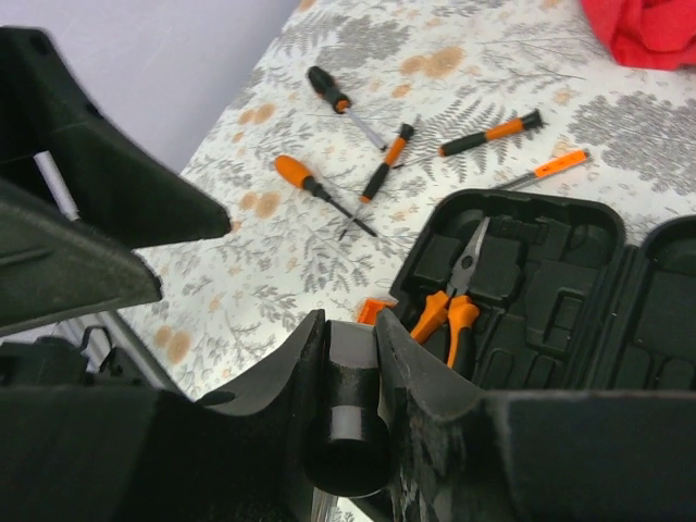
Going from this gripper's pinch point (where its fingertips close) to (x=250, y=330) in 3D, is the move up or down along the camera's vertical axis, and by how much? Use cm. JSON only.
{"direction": "down", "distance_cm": 5.0}

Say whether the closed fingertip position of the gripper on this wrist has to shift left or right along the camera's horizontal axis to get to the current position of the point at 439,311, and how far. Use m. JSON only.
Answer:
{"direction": "right", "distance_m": 0.067}

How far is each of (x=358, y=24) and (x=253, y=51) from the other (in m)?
0.251

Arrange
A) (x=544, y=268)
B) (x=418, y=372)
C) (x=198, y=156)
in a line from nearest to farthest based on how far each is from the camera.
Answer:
(x=418, y=372)
(x=544, y=268)
(x=198, y=156)

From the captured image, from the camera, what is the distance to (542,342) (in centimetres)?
27.6

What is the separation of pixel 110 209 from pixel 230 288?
1.023 feet

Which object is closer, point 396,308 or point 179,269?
point 396,308

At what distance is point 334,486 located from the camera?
0.093 meters

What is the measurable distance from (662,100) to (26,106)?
0.413m

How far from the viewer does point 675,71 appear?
33.2 centimetres

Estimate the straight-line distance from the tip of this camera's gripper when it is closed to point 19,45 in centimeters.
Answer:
17.4

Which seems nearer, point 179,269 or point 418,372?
point 418,372

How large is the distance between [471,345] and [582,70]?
0.891 ft

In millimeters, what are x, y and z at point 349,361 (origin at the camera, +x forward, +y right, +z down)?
(112, -1, 25)

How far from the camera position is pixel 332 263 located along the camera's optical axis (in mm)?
433

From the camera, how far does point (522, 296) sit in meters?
0.304

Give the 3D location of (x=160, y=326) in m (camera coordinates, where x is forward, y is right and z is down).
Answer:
(0.539, -0.243, 0.077)

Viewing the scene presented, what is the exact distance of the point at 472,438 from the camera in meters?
0.037

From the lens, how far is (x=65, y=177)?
0.192 m

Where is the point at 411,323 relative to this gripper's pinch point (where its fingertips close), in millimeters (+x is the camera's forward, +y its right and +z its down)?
(181, 47, 26)

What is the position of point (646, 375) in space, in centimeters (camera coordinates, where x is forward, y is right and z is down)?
(24.0, 16.8, 6.3)

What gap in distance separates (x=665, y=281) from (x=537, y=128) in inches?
6.95

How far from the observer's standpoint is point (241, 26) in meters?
0.733

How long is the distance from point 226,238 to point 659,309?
456 mm

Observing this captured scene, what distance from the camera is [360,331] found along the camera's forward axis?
129mm

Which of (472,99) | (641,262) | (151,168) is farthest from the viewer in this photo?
(472,99)

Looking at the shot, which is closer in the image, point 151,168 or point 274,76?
point 151,168
